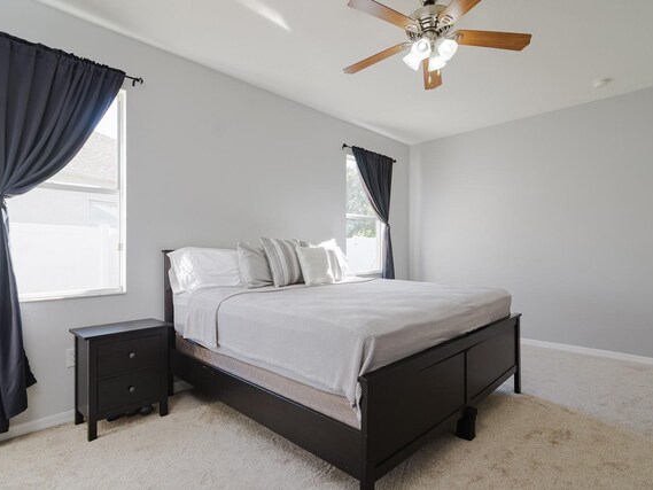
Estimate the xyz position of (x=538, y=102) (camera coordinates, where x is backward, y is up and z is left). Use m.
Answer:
(-3.80, 1.51, -2.26)

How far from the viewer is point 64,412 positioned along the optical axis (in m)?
2.42

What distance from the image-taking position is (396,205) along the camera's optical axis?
5270 millimetres

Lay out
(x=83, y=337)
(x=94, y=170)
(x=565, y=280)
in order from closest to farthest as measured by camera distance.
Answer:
(x=83, y=337) → (x=94, y=170) → (x=565, y=280)

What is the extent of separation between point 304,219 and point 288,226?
0.24 m

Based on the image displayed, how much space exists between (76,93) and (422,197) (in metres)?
4.20

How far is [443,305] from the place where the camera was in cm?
207

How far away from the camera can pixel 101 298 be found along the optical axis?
2.59m

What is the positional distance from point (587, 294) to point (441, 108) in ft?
8.35

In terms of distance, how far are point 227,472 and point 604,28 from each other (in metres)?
3.60

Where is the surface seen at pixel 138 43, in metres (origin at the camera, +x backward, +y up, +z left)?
(-2.76, 1.49, 1.39)

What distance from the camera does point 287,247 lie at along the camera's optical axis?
3.05 m

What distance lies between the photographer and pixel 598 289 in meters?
3.73

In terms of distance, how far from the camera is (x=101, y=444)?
210cm

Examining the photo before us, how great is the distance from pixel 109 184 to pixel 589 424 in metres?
3.61

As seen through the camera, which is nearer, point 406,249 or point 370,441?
point 370,441

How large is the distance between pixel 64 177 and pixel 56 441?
1.63m

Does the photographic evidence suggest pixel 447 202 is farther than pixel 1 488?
Yes

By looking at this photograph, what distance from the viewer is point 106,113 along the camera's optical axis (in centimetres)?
262

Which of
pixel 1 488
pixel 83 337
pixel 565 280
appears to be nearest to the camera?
pixel 1 488

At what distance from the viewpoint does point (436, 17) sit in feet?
6.29

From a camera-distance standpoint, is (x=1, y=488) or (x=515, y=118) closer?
(x=1, y=488)

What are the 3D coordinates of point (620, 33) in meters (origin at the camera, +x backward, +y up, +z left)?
(-2.51, 1.49, -2.08)
